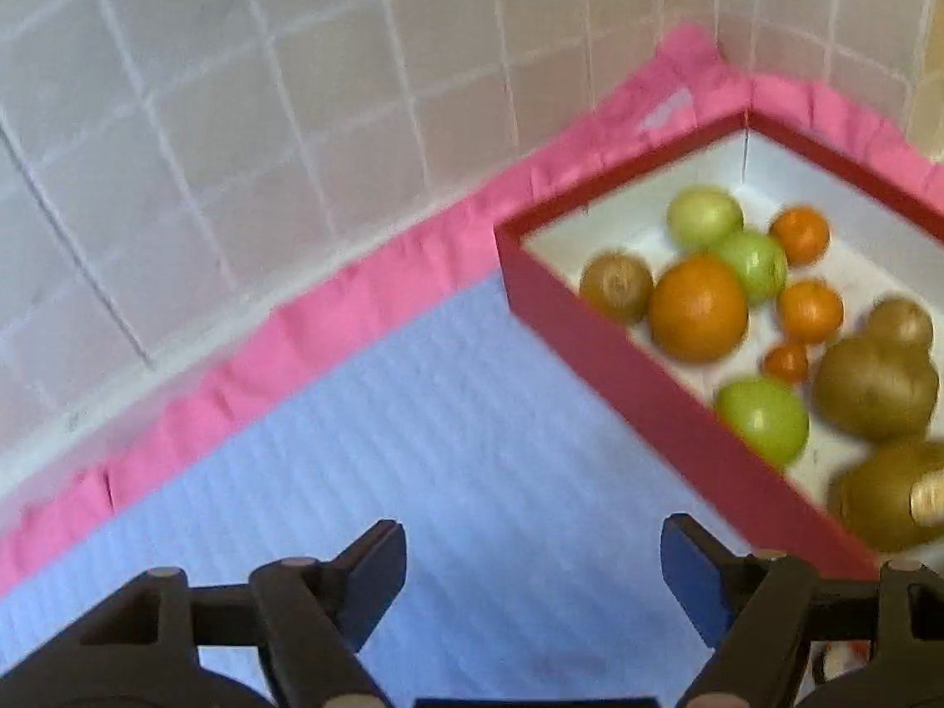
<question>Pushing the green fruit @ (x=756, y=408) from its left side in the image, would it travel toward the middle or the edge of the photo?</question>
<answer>The edge</answer>
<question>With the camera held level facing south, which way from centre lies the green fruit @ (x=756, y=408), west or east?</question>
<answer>West</answer>
